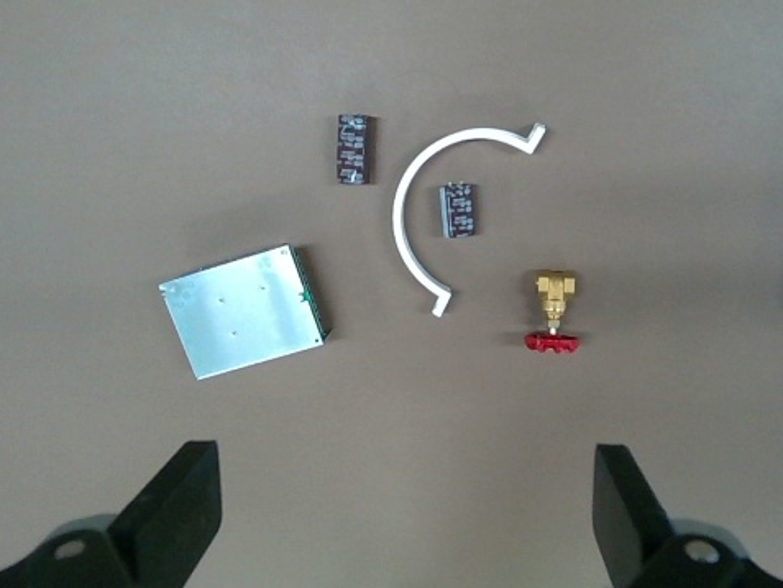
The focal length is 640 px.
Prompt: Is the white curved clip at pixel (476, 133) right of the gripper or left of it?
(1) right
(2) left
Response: 1

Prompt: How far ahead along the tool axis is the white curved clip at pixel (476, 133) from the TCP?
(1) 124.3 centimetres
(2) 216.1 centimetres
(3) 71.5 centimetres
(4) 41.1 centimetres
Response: 4

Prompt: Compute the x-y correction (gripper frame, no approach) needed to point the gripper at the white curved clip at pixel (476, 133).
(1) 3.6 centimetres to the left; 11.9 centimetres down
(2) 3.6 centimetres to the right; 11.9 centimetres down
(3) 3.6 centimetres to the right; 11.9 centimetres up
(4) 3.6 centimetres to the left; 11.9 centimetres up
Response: 3

